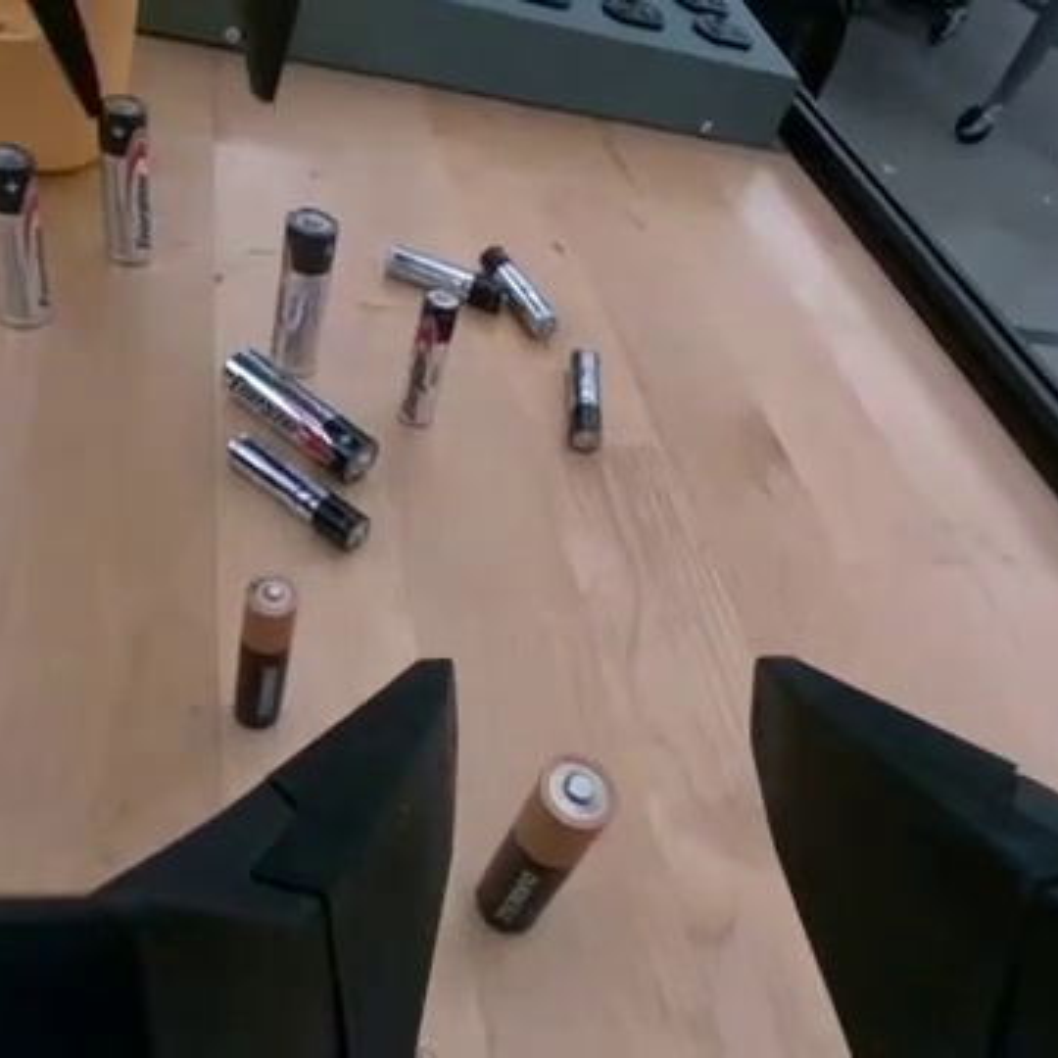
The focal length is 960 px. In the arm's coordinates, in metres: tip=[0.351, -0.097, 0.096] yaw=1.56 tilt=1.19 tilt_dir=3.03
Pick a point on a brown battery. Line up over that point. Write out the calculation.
Brown battery: pixel (562, 818)
Going straight down, the gripper lands at: (431, 1018)
Gap right in the picture ≈ 0.012 m
Gap up in the picture ≈ 0.017 m
Picture right, in the arm's axes = (cos(yaw), sin(yaw)) = (cos(1.56), sin(1.56)) = (0.011, 1.000)
Picture up, in the arm's axes = (-sin(yaw), cos(yaw)) = (-1.000, 0.011)
Move = gap right * picture right + gap up * picture up = 0.012 * (0.011, 1.000) + 0.017 * (-1.000, 0.011) = (-0.017, 0.012) m
Target = tip + move = (0.351, -0.097) + (-0.017, 0.012) = (0.334, -0.085) m
Distance to move = sqrt((-0.017)^2 + 0.012^2) = 0.021 m
Lined up already (within 0.02 m)? 0.021 >= 0.02, so no
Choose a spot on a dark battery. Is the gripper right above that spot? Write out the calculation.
Dark battery: pixel (277, 398)
Going straight down, the gripper lands at: (431, 1018)
Gap right in the picture ≈ -0.057 m
Gap up in the picture ≈ 0.150 m
Picture right, in the arm's axes = (cos(yaw), sin(yaw)) = (cos(1.56), sin(1.56)) = (0.011, 1.000)
Picture up, in the arm's axes = (-sin(yaw), cos(yaw)) = (-1.000, 0.011)
Move = gap right * picture right + gap up * picture up = -0.057 * (0.011, 1.000) + 0.150 * (-1.000, 0.011) = (-0.151, -0.055) m
Target = tip + move = (0.351, -0.097) + (-0.151, -0.055) = (0.200, -0.152) m
Distance to move = sqrt((-0.151)^2 + (-0.055)^2) = 0.161 m
Lined up (within 0.02 m)? 0.161 >= 0.02, so no
